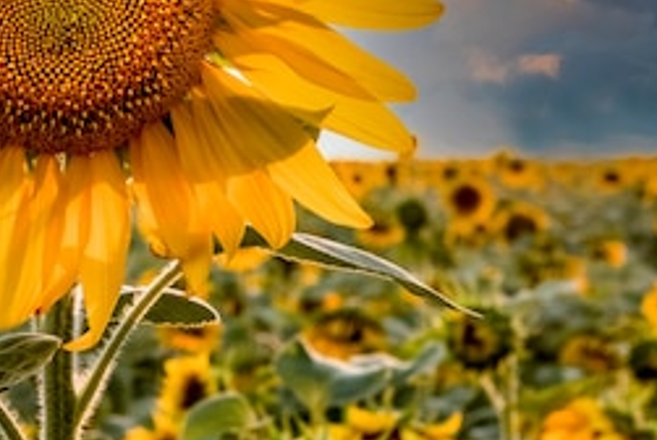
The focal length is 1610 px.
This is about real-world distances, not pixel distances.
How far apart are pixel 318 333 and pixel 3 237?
3.37 meters

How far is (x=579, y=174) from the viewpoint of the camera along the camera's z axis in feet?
50.3

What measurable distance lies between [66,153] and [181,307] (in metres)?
0.15

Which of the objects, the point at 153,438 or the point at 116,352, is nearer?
the point at 116,352

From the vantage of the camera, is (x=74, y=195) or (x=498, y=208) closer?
(x=74, y=195)

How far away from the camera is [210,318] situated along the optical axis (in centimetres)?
123

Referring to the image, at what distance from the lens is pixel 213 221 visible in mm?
1195

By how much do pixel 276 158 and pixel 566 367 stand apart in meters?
4.38

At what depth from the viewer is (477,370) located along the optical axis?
10.4 feet

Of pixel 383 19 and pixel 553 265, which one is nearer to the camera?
pixel 383 19

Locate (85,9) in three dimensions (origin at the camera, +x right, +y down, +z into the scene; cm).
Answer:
(-18, -15, 117)

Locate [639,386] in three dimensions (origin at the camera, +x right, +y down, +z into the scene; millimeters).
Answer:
(643, 344, 3457)

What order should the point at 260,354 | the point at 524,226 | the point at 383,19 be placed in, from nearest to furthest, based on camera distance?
1. the point at 383,19
2. the point at 260,354
3. the point at 524,226

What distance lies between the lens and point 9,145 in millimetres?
1211

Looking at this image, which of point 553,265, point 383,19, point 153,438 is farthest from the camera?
point 553,265

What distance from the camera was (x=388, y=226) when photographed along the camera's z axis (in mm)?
7189

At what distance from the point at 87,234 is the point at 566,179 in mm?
13532

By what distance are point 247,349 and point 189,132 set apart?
3.14 metres

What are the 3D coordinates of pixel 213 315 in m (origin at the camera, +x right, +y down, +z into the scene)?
(-0.09, 0.07, 1.22)

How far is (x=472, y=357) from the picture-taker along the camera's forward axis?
10.3 feet

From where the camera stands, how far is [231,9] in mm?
1198

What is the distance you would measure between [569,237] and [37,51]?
8925 mm

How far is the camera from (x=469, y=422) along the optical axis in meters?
4.73
